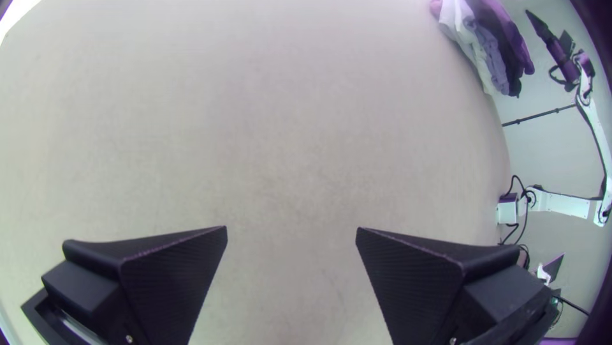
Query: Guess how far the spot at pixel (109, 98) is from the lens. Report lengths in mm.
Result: about 123 millimetres
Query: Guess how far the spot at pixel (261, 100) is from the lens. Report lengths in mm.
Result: about 170 millimetres
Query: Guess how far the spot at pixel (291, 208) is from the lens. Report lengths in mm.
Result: about 168 millimetres
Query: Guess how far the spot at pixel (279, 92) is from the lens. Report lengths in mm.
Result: about 176 millimetres
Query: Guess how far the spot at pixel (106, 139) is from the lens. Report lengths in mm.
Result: about 121 millimetres
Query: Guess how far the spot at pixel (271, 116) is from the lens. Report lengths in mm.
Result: about 171 millimetres
